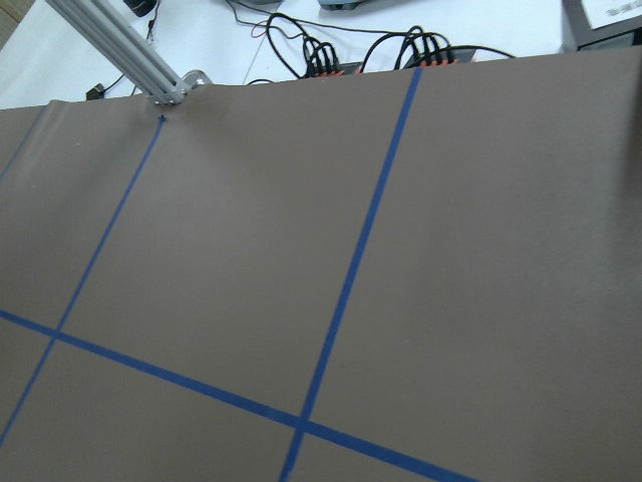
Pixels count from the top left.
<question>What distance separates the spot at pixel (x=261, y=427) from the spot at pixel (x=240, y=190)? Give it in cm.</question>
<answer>I'd say 25.9 centimeters.</answer>
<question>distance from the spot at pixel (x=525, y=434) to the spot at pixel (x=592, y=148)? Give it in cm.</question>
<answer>That's roughly 25.7 centimeters.</answer>
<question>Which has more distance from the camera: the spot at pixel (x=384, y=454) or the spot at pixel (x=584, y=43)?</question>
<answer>The spot at pixel (x=584, y=43), it's more distant.</answer>
